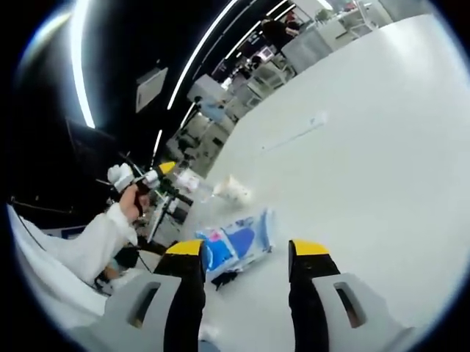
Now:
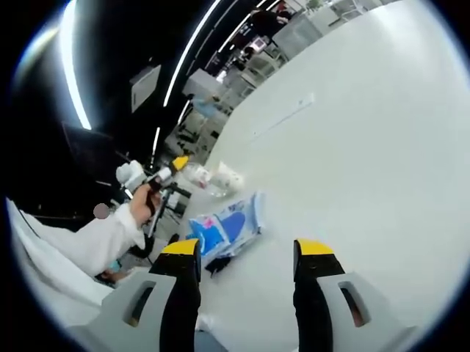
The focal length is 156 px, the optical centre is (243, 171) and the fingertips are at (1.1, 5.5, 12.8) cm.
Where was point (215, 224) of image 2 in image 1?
[222, 239]
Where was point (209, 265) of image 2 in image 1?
[216, 278]
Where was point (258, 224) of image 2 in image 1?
[269, 243]
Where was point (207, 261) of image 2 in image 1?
[214, 275]
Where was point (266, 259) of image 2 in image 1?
[276, 275]
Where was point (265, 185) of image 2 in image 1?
[274, 200]
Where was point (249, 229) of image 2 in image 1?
[259, 246]
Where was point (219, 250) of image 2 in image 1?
[227, 265]
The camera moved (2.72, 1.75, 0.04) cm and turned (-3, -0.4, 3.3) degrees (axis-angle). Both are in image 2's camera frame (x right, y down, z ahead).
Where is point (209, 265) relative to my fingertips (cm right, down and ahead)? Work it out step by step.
In image 1: (216, 278)
Lens distortion: large, but it has little effect on this depth
With the camera's turn undone = (216, 278) rotated by (3, 0.4, -3.3) degrees = (224, 268)
Shift in x = 224 - 209 = 15 px
Pixels from centre = 224 - 243 = -19 px
Depth = (focal length * move right - pixels from centre * move ahead) / shift = (156 * 2.72 - (-19) * 0.04) / 15 = (424.32 - (-0.76)) / 15 = 425.08 / 15 = 28.3 cm
Right of the camera: about -7.3 cm
Down from the camera: about 20.0 cm
From the fingertips = (right, down, depth) - fingertips = (-7.3, 20.0, 28.3) - (1.1, 5.5, 12.8) = (-8.4, 14.5, 15.5) cm
Between the fingers? no
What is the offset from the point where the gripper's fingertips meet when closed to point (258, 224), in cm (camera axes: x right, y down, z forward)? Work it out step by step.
In image 1: (269, 243)
Lens distortion: too large to triangulate
Depth: about 23.2 cm
Right of the camera: about 2.2 cm
Down from the camera: about 8.3 cm
From the fingertips = (right, down, depth) - fingertips = (2.2, 8.3, 23.2) - (1.1, 5.5, 12.8) = (1.1, 2.8, 10.4) cm
Between the fingers? no
